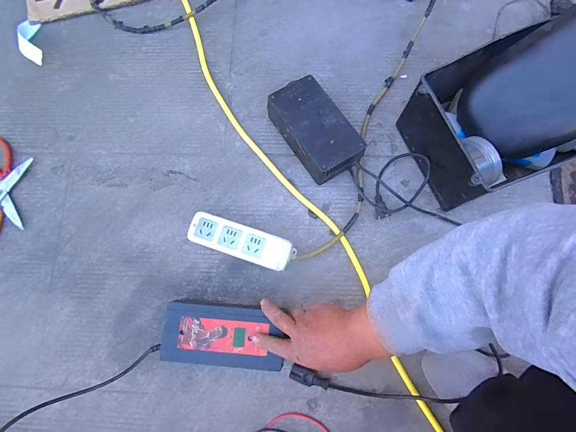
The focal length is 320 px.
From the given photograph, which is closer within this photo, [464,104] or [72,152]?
[464,104]

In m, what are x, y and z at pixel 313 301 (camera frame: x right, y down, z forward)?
(0.040, 0.137, 0.507)

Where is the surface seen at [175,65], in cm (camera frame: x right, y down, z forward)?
(-21.4, -28.8, 60.3)

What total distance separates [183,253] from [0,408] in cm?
35.1

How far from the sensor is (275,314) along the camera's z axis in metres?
0.423

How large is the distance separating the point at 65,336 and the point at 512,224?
2.019 ft

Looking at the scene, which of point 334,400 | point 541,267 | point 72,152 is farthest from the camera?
point 72,152

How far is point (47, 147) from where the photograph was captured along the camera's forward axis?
58.2 cm

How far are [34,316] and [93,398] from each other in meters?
0.166

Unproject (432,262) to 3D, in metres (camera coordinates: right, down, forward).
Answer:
(0.128, 0.041, 0.281)

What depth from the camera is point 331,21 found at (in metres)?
0.630

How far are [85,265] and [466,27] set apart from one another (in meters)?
0.820

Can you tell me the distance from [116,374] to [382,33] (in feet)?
2.507

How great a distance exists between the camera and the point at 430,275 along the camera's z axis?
0.917ft

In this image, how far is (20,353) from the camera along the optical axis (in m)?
0.498

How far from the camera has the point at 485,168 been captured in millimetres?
454

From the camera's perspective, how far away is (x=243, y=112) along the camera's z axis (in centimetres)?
58.2

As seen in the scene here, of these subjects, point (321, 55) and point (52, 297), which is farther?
point (321, 55)

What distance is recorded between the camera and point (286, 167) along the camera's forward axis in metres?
0.558

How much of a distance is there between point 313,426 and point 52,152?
64.6 cm

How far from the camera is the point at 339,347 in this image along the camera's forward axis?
14.00 inches

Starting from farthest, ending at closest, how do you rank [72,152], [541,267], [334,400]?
[72,152] → [334,400] → [541,267]

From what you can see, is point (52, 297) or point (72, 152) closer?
point (52, 297)
